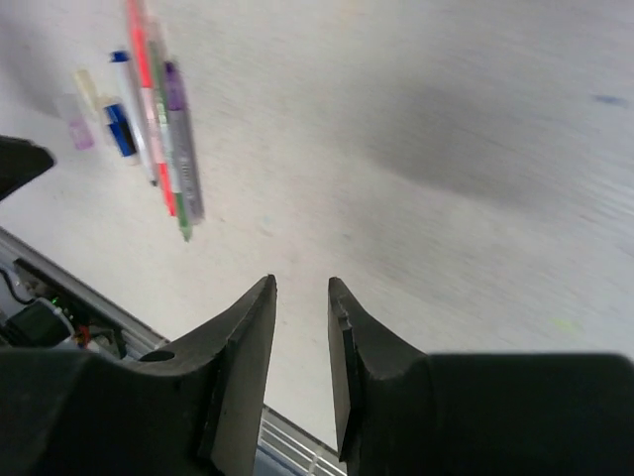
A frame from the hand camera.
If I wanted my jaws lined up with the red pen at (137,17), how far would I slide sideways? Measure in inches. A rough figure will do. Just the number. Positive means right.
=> -4
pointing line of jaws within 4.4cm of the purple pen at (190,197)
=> no
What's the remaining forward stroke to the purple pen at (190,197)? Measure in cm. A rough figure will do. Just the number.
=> 11
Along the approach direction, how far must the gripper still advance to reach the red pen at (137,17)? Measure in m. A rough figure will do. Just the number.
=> 0.15
